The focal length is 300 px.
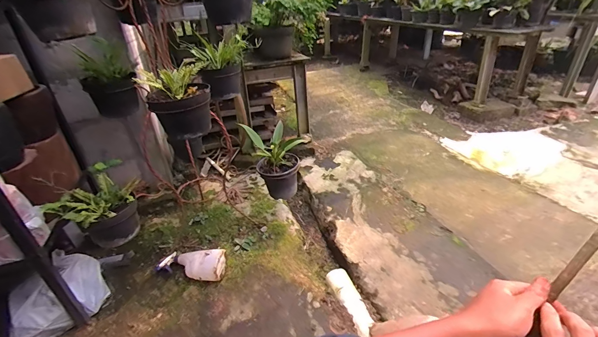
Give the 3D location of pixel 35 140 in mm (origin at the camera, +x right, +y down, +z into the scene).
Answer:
(-904, -97, 1021)

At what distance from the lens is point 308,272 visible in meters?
1.179

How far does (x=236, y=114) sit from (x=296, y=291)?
110.7 centimetres

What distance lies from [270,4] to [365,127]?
3.516ft

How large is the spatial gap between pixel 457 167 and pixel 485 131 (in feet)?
1.947

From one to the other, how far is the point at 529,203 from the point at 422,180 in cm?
44.3

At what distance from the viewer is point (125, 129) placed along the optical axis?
1200mm

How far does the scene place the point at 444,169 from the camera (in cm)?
160.1

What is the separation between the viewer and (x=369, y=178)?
1.587 metres

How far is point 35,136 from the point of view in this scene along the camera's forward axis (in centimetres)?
100.4

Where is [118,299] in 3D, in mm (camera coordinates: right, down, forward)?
(-639, 463, 1054)

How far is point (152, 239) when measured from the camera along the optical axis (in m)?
1.332

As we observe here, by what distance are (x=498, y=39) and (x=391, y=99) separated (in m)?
0.890

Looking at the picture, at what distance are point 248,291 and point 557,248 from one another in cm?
113.9

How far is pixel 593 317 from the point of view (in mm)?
868

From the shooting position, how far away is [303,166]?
69.76 inches

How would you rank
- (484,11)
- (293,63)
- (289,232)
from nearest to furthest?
(289,232)
(293,63)
(484,11)

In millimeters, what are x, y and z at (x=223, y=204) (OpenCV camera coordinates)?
(-374, 179, 1478)

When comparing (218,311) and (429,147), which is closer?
(218,311)

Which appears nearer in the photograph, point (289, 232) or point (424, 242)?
point (424, 242)

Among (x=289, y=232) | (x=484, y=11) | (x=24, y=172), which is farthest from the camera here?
(x=484, y=11)

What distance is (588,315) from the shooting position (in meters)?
0.874

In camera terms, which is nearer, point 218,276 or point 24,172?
point 24,172
